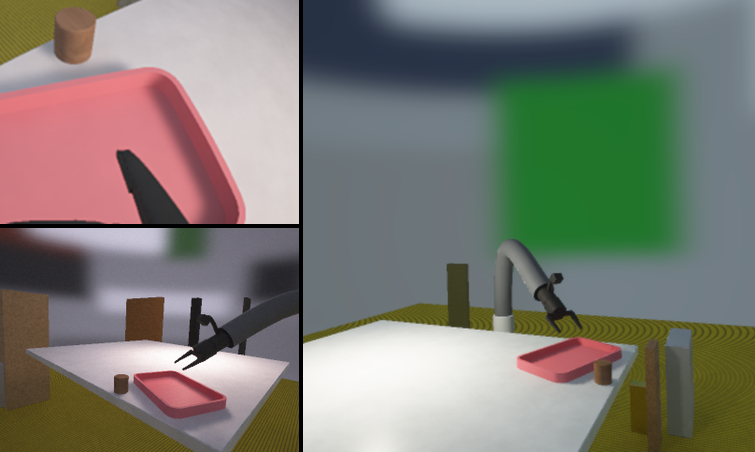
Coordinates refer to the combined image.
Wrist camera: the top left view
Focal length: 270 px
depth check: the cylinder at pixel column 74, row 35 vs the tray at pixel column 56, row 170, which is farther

the cylinder

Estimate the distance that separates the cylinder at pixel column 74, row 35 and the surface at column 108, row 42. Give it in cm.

7.7 cm

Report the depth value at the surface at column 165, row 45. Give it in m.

0.356 m

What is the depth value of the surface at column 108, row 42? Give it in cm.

32.8 cm

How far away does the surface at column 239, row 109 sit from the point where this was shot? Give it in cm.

32.9 cm

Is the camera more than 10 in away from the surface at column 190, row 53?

yes

